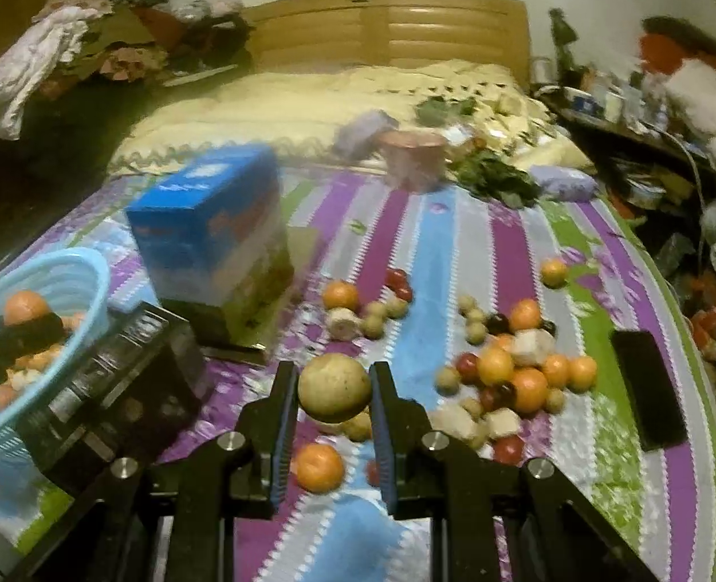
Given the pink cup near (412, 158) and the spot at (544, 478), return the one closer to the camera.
the spot at (544, 478)

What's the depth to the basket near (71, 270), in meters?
0.385 m

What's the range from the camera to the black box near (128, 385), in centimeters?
22.6 cm

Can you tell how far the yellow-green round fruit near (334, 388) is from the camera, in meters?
0.106 m

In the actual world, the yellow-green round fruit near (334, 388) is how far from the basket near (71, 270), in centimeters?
49.5 cm

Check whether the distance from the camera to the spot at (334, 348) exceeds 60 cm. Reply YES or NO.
NO

